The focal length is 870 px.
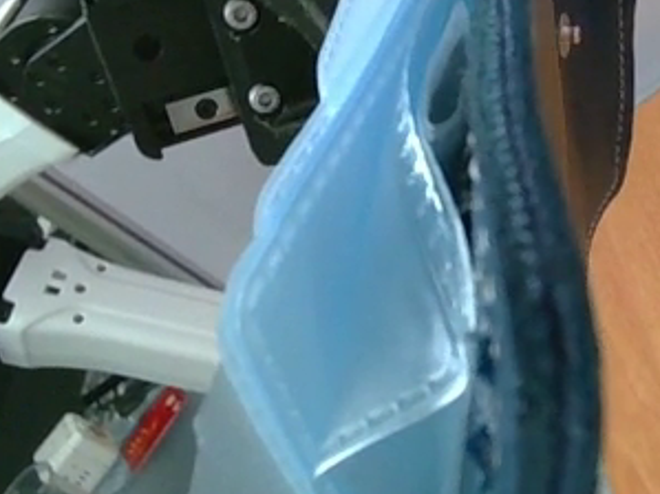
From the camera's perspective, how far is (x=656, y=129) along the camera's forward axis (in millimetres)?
661

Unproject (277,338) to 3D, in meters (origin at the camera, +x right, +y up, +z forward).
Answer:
(-0.004, -0.008, 0.076)

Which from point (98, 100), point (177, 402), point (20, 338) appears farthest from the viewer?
point (177, 402)

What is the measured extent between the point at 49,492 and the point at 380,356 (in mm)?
879

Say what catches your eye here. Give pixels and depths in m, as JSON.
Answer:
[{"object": "pale blue sleeves", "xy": [354, 327], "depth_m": 0.075}]

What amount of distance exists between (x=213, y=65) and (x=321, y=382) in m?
0.16

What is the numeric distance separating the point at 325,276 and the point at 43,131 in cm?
30.9

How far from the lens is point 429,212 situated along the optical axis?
0.07 metres

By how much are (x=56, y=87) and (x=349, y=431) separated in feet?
0.94

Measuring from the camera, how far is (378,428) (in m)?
0.07

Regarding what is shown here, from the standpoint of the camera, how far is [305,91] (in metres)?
0.20

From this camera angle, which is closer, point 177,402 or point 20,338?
point 20,338

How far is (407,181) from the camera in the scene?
0.07 metres

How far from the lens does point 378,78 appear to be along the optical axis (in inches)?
3.04

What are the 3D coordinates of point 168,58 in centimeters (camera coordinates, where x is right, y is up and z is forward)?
(-3.9, 4.7, 21.9)

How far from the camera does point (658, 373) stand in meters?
0.54

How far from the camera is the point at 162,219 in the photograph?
85.6 cm

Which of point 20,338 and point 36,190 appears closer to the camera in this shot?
point 20,338
